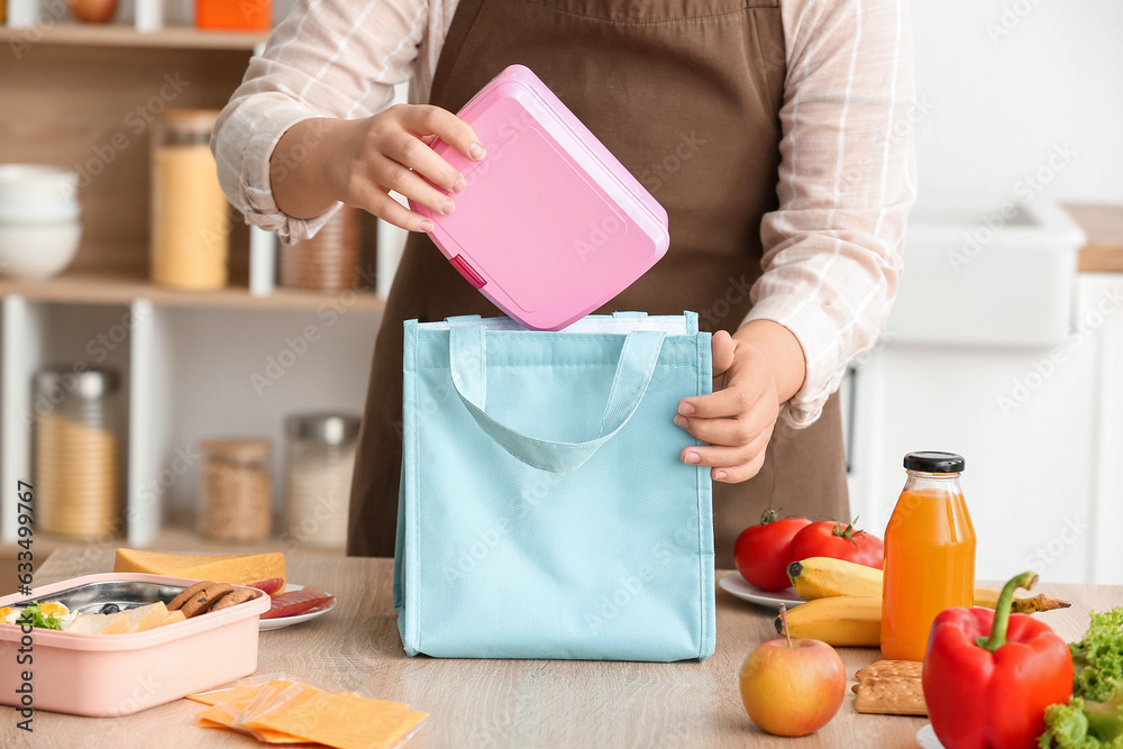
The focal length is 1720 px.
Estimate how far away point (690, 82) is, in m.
1.436
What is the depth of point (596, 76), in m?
1.432
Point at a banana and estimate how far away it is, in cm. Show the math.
Position in the image: (870, 584)
Edge pixels: (787, 573), (1068, 606)
Apparent size = sqrt((1068 - 787)**2 + (606 - 573)**2) = 283 px
Physical size ~ 20.3 cm
Depth = focal length * physical size / apparent size = 1720 * 20.3 / 283 = 123.4 cm
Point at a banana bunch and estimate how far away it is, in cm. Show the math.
Position in the image: (861, 602)
Edge pixels: (776, 618), (1070, 604)
Apparent size = sqrt((1070 - 776)**2 + (618 - 604)**2) = 294 px
Physical size ~ 20.7 cm
Depth = focal length * physical size / apparent size = 1720 * 20.7 / 294 = 121.1 cm
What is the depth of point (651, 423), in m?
1.153
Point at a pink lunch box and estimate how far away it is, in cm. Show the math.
Position in the image: (545, 209)
Edge pixels: (482, 90), (596, 308)
Apparent size = sqrt((596 - 482)**2 + (308 - 90)**2) = 246 px
Physical size ~ 16.7 cm
Depth = focal length * physical size / apparent size = 1720 * 16.7 / 246 = 116.8 cm
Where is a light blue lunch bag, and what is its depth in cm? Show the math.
Position in the image: (553, 491)
Edge pixels: (542, 332), (563, 656)
Apparent size = sqrt((563 - 542)**2 + (656 - 332)**2) = 325 px
Physical size ~ 21.8 cm
Depth = focal length * physical size / apparent size = 1720 * 21.8 / 325 = 115.4 cm
